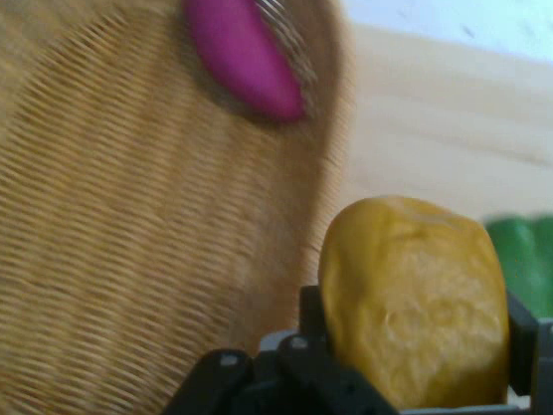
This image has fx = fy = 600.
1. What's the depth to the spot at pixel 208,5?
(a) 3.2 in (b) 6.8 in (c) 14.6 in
c
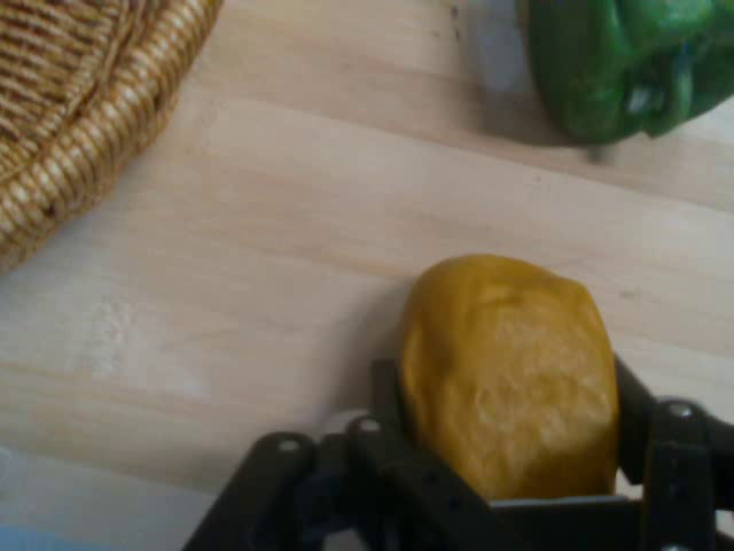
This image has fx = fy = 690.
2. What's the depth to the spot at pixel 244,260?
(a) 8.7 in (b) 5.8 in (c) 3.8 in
a
